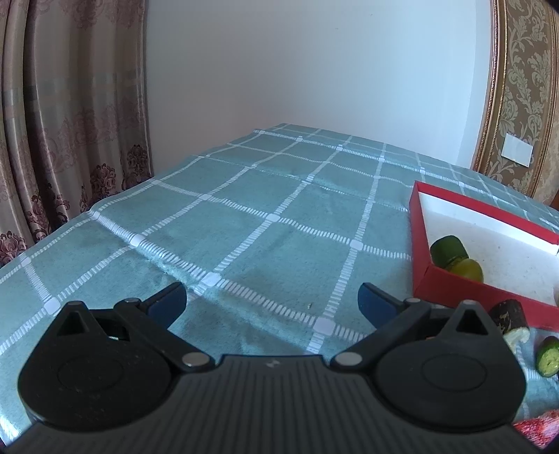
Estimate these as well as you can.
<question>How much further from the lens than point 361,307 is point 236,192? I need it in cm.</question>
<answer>18.6</answer>
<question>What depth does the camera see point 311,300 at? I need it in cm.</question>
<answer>18.2</answer>
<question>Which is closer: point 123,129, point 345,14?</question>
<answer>point 345,14</answer>
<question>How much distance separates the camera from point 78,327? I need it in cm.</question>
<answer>7.3</answer>
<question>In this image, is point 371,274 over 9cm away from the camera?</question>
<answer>Yep</answer>
